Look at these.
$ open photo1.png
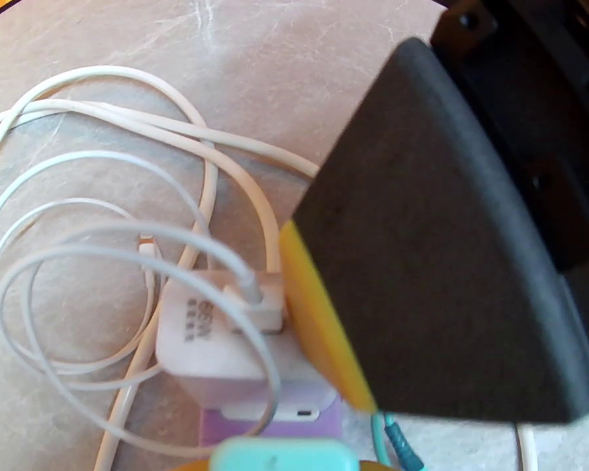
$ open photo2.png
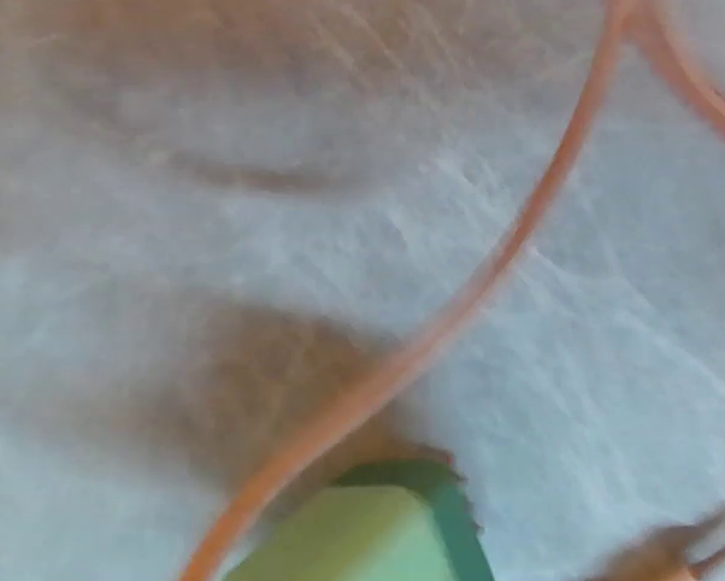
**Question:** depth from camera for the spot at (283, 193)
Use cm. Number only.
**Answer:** 16.3

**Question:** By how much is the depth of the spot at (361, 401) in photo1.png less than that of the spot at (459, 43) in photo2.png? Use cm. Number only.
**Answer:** 9.8

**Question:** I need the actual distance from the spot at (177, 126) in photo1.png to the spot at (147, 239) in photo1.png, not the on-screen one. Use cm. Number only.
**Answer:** 6.9

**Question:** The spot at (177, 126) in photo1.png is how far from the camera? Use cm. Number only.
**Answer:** 23.7

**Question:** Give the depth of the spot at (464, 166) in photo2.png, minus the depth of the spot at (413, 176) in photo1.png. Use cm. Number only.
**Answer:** 11.1

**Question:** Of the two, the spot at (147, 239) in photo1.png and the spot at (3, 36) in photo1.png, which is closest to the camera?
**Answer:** spot at (147, 239) in photo1.png

